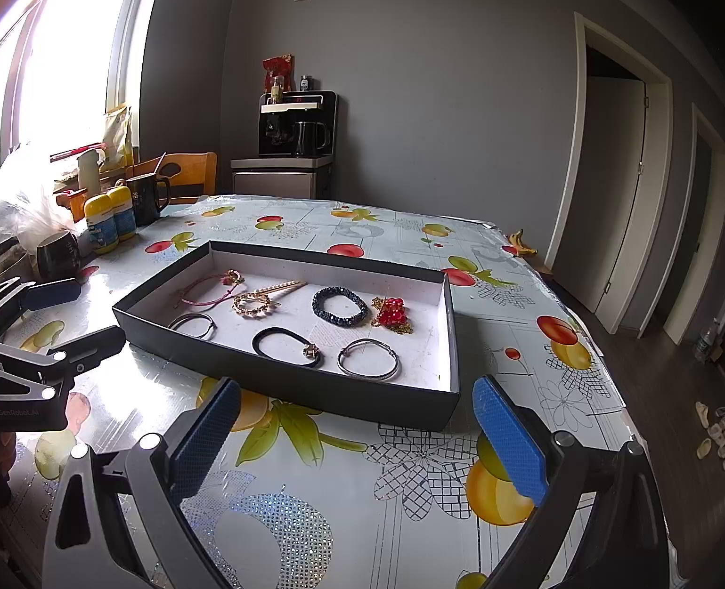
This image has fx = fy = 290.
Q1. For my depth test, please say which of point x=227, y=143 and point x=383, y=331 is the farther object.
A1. point x=227, y=143

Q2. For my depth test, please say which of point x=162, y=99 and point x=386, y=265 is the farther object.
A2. point x=162, y=99

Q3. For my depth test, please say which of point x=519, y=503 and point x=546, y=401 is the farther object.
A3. point x=546, y=401

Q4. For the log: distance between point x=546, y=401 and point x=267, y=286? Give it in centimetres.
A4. 30.6

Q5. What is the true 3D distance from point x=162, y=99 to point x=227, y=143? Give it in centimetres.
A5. 55.1

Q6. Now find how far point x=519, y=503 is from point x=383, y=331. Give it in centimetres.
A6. 18.6

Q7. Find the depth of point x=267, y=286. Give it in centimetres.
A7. 31.7

